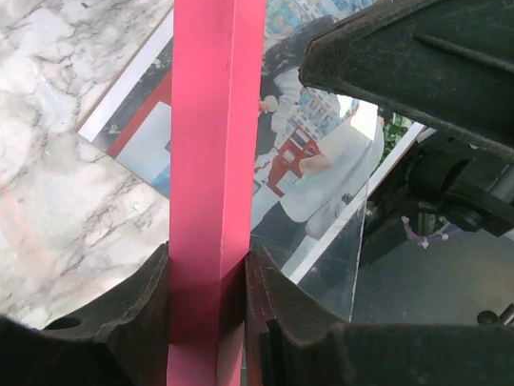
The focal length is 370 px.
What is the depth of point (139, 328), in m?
0.08
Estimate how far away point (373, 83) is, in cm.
12.5
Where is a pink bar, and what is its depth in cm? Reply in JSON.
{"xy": [220, 6], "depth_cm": 10.4}
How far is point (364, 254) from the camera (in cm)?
49.1
